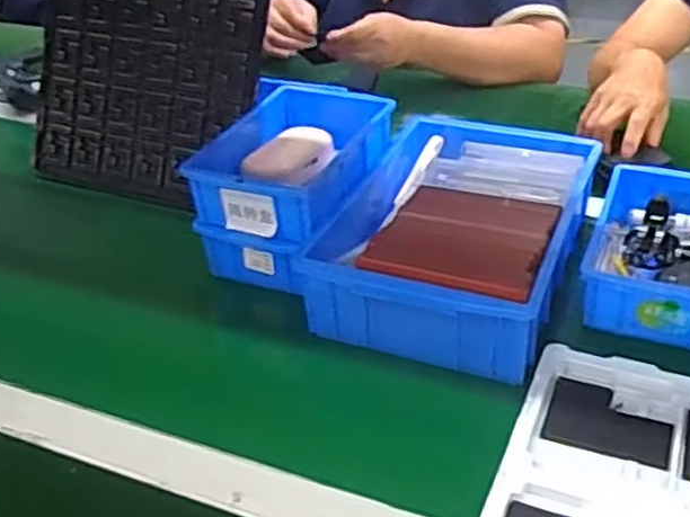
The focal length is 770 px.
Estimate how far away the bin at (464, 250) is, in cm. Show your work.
Opposite edges: (303, 252), (550, 313)
Physical size: about 24.1 cm
Apparent size = sqrt((550 - 303)^2 + (313 - 252)^2) = 254 px
Depth = focal length * physical size / apparent size = 770 * 24.1 / 254 = 73.1 cm
